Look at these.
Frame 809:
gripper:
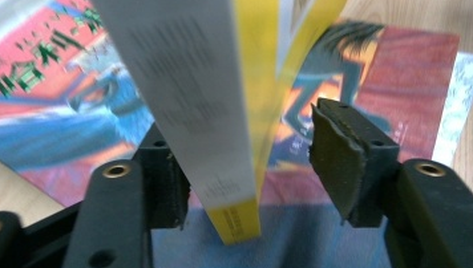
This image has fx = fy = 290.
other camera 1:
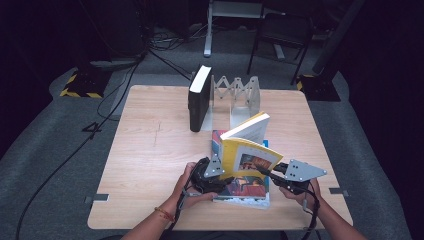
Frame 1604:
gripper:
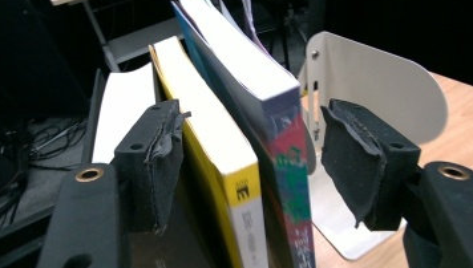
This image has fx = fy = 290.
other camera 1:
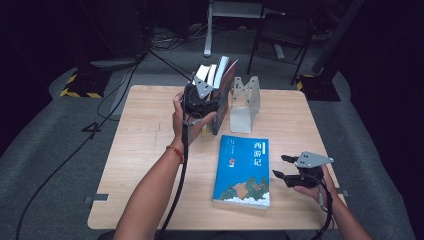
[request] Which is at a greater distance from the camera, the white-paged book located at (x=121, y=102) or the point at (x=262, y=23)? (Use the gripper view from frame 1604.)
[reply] the point at (x=262, y=23)
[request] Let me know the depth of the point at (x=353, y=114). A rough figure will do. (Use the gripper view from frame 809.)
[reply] approx. 88 millimetres
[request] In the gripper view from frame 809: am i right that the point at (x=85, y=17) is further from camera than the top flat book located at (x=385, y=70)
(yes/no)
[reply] yes
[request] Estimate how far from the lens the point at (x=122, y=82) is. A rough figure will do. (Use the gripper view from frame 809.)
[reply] approx. 154 millimetres
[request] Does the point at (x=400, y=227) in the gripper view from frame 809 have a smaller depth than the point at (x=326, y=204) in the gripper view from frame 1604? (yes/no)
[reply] yes
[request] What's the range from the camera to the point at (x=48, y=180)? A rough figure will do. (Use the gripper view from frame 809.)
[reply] approx. 124 millimetres
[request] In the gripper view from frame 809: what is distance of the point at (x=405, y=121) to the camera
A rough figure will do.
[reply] approx. 127 millimetres
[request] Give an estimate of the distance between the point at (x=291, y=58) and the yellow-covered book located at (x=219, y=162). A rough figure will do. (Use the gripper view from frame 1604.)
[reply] approx. 1920 millimetres
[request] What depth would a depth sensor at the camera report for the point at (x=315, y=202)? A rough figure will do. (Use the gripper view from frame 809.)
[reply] approx. 112 millimetres
